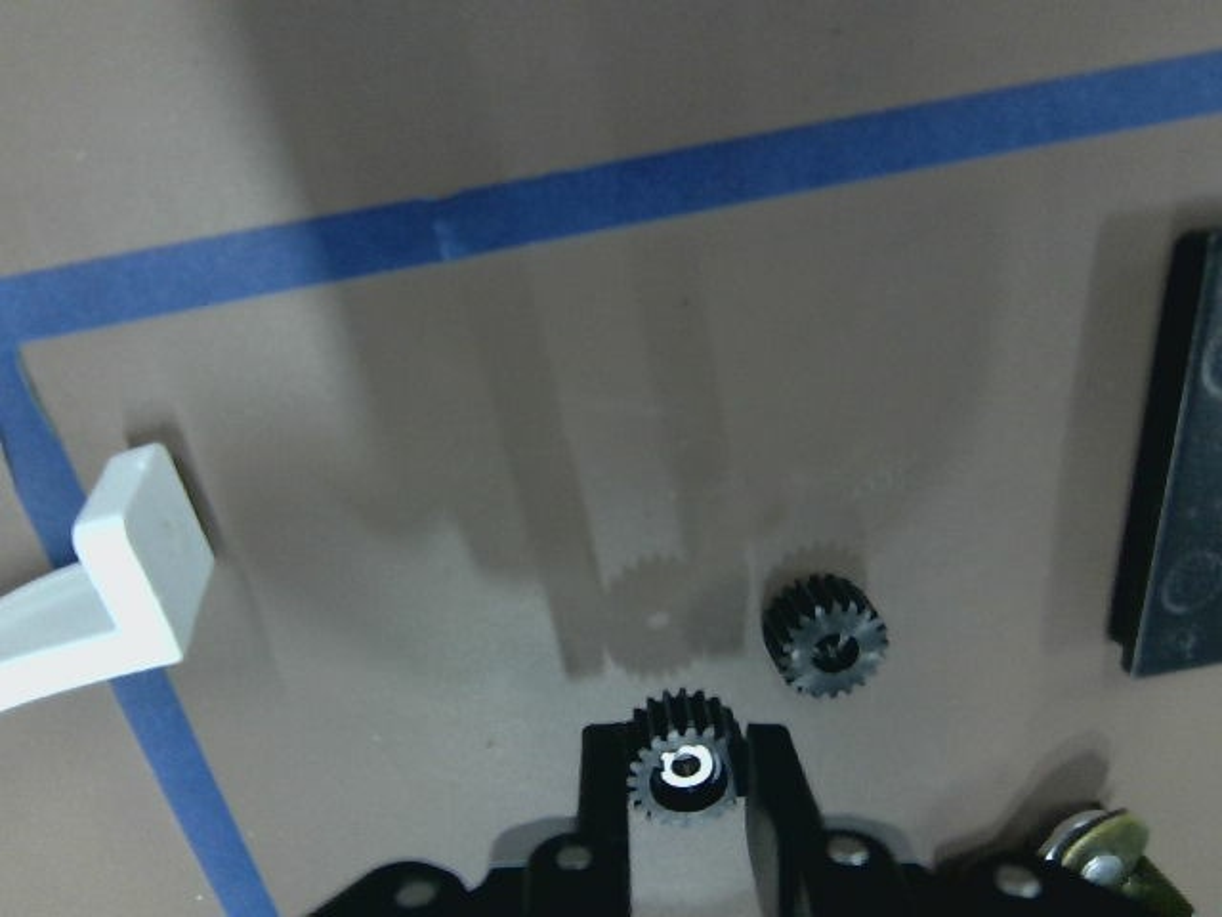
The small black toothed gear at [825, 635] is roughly 2.0cm across.
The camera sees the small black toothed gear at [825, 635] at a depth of 16.5cm.
